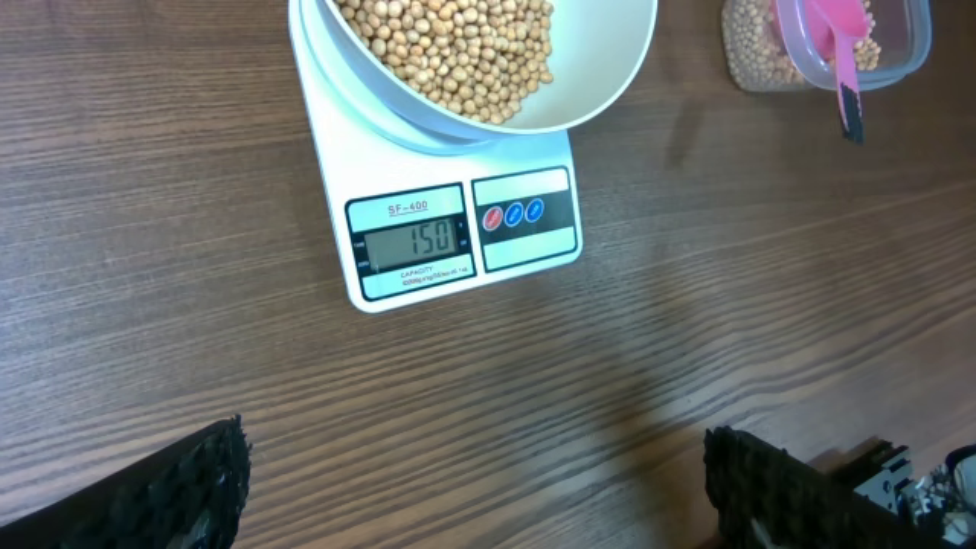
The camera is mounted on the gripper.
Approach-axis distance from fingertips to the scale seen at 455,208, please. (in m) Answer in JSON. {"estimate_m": 0.200}
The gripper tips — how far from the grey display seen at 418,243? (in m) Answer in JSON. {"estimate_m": 0.192}
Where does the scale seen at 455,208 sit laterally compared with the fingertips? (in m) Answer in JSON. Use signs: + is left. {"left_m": 0.019}
